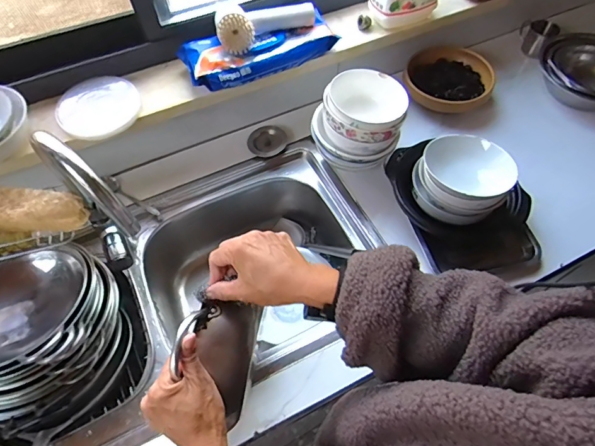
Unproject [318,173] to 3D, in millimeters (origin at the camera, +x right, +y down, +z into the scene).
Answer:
(47, -108, 876)

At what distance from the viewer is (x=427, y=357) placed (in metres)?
0.38

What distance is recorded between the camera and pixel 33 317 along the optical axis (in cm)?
62.7

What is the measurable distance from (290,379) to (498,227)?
464mm

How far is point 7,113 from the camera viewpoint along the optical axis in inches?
27.08

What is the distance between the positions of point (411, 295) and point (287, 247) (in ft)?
0.48

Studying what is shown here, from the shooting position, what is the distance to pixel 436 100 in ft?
2.89

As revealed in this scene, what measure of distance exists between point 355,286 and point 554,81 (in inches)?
33.10

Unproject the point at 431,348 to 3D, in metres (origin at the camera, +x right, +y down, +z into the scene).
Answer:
(0.125, 0.116, 0.369)

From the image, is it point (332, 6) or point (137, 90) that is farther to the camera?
point (332, 6)

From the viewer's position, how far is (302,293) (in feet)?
1.33

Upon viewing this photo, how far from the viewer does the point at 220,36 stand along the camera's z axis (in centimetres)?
75.3

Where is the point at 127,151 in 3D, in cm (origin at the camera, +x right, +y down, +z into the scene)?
(-35.4, -14.9, 84.6)

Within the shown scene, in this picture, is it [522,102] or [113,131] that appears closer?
[113,131]

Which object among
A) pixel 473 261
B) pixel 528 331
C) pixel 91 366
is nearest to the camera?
pixel 528 331

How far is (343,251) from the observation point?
2.570ft

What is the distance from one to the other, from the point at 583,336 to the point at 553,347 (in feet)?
0.08

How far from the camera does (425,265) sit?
0.72 metres

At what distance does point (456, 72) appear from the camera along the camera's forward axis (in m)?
0.96

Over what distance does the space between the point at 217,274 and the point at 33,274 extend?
39.5cm

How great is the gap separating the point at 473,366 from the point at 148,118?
688mm

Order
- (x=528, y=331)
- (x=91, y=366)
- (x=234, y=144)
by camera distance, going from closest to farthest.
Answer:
(x=528, y=331)
(x=91, y=366)
(x=234, y=144)

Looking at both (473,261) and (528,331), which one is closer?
(528,331)
